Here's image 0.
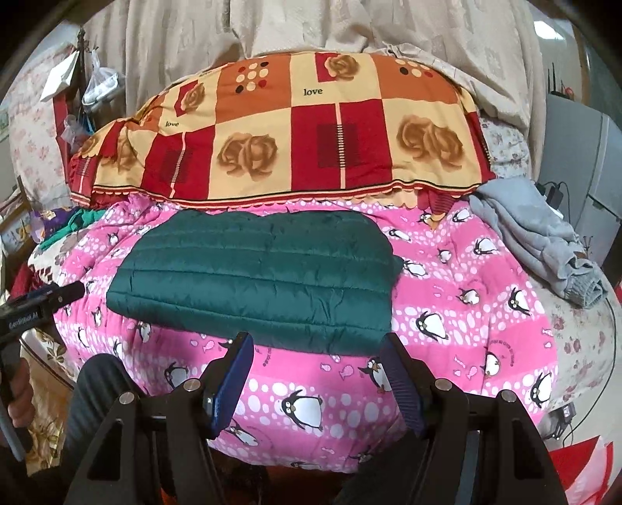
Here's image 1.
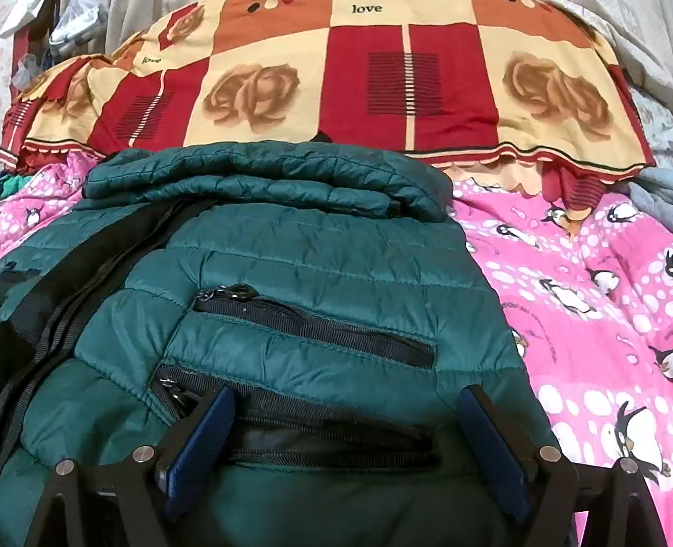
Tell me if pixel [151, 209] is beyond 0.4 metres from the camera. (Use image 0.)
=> yes
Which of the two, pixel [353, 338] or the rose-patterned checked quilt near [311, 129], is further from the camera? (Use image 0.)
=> the rose-patterned checked quilt near [311, 129]
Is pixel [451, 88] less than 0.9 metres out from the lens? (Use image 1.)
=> yes
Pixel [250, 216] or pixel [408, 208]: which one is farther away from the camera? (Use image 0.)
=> pixel [408, 208]
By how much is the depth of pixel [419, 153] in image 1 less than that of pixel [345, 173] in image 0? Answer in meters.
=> 0.176 metres
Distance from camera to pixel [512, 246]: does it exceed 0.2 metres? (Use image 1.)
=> yes
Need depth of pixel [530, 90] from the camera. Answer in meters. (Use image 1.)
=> 0.365 metres
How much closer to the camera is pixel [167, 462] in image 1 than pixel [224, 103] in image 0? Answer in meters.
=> 0.542 metres
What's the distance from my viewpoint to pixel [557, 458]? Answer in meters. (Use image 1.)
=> 0.056 metres
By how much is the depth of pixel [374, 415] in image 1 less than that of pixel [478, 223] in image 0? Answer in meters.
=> 0.325 metres
